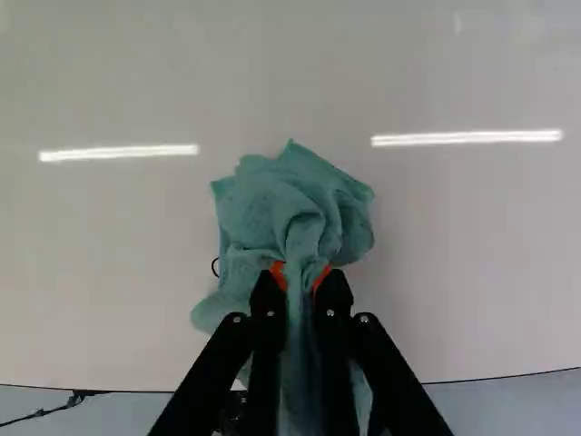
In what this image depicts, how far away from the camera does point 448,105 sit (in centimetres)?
24.9

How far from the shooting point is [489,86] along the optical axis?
9.74 inches

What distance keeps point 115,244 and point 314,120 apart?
27.9 cm

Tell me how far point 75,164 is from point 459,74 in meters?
0.478

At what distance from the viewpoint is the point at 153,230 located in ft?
0.834

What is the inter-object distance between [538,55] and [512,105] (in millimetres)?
79

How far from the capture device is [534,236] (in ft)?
0.770

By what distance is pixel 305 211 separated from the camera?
139 millimetres

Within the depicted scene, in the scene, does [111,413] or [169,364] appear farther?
[111,413]

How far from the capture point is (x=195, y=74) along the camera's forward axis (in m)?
0.261

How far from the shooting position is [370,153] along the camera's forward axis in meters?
0.250

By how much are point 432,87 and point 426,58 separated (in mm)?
37

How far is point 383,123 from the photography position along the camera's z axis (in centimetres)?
25.1

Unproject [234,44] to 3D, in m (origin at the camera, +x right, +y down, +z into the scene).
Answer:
(-0.079, -0.223, 0.261)

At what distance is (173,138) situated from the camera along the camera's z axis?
0.258 m

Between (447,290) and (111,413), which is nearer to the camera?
(447,290)

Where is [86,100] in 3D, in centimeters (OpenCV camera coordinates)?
(-26.8, -15.9, 26.4)

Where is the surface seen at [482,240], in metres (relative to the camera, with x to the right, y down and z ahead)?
(0.206, 0.016, 0.240)

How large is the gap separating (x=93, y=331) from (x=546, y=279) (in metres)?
0.524

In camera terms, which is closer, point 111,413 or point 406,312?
point 406,312

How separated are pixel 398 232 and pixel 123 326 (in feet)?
1.114
